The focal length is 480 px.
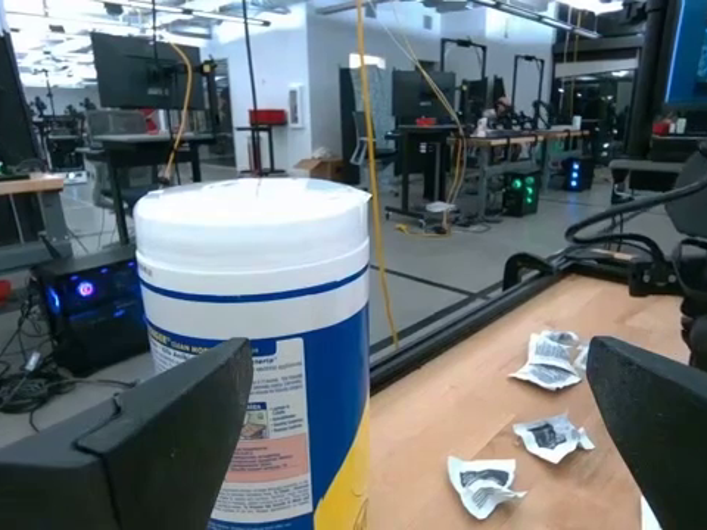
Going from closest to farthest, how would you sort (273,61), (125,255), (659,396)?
1. (659,396)
2. (125,255)
3. (273,61)

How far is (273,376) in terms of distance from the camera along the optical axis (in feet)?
0.64

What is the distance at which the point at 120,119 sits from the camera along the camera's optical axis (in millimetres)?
2376

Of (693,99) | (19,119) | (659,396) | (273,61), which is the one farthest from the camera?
(273,61)

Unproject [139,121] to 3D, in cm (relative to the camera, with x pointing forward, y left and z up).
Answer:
(246.3, 108.6, 72.9)

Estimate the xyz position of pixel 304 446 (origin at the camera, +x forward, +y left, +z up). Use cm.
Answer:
(20.9, 2.1, -8.0)

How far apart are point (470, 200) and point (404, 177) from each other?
71.6cm

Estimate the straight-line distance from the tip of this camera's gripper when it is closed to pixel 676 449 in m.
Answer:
0.05

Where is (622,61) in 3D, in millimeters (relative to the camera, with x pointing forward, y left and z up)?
(5142, -2979, 2261)

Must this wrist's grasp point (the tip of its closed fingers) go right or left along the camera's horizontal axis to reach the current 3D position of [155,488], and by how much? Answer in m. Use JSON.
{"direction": "left", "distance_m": 0.044}

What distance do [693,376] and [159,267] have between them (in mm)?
174

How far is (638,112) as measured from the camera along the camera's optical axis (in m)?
1.04

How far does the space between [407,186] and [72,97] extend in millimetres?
3309

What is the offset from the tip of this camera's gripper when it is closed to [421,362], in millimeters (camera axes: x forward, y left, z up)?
(372, -55, -79)

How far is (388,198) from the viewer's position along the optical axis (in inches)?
203.89

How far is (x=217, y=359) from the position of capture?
0.306 feet

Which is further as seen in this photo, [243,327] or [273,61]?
[273,61]

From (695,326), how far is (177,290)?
331 millimetres

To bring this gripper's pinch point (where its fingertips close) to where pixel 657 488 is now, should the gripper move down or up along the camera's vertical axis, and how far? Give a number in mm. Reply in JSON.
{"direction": "down", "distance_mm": 20}

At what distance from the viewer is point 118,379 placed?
1972 millimetres

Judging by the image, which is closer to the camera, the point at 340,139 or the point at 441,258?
the point at 441,258

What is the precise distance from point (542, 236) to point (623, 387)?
433.8 cm

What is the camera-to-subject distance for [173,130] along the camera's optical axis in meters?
2.57

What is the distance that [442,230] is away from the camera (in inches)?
171.10

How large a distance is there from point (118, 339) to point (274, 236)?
2225mm

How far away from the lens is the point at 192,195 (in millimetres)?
213

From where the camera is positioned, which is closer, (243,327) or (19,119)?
(243,327)
